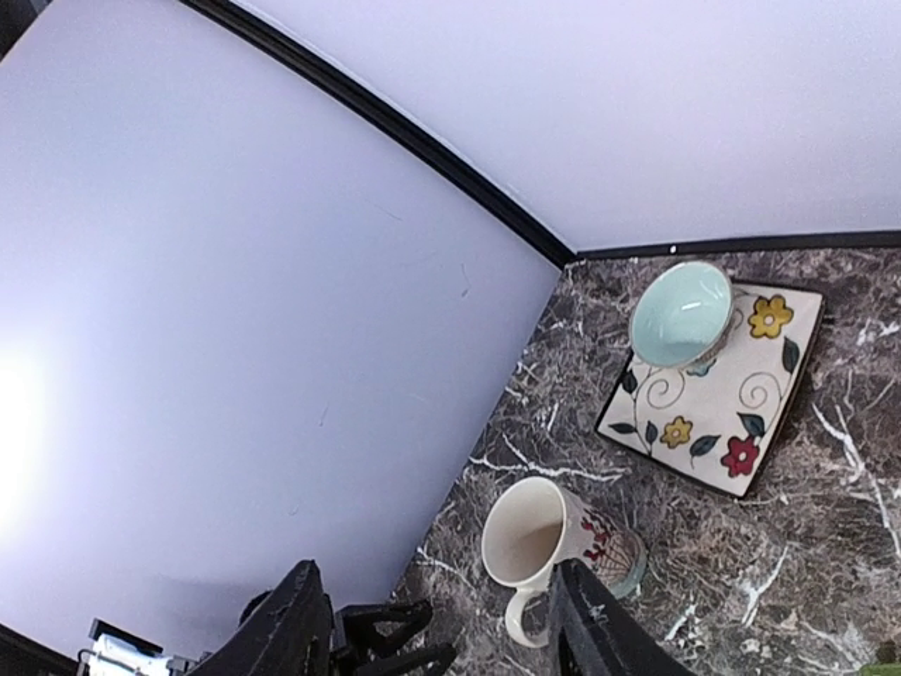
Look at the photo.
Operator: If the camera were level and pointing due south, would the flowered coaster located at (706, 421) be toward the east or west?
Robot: west
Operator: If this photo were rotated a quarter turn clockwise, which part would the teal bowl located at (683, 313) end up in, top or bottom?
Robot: bottom
